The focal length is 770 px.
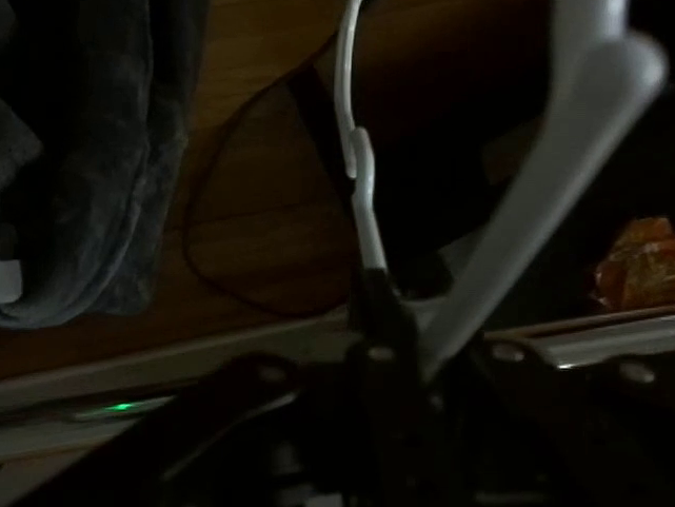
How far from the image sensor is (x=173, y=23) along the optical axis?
666 mm

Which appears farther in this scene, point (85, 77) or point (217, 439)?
point (85, 77)

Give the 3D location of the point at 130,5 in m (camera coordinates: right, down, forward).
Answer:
(-0.159, -0.190, 0.572)

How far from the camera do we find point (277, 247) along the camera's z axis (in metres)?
1.449

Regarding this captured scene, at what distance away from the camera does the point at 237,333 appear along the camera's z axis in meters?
1.599

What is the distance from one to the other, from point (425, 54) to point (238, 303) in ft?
1.994

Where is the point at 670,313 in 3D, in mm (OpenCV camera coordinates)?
(155, 28, 384)

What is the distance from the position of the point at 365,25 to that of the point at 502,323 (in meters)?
0.488

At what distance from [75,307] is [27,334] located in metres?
1.093

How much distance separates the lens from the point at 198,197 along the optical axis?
130.6cm

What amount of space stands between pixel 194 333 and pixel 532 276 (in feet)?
2.609

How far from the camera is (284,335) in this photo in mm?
1613

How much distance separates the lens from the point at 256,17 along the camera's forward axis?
1.101 metres

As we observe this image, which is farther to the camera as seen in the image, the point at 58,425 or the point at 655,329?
the point at 655,329

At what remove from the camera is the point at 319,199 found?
4.561ft

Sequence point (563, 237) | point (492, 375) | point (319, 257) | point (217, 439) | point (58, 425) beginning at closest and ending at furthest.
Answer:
point (217, 439)
point (492, 375)
point (58, 425)
point (563, 237)
point (319, 257)

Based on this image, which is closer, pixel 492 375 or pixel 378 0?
pixel 492 375

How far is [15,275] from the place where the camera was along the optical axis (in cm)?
38.2

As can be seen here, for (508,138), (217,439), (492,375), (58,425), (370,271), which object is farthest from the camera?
(508,138)

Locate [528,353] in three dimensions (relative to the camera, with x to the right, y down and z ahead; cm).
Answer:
(3.1, 1.7, 13.4)

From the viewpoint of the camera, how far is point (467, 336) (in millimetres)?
137

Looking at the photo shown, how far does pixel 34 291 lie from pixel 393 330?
0.296m

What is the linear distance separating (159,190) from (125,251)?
12.0cm
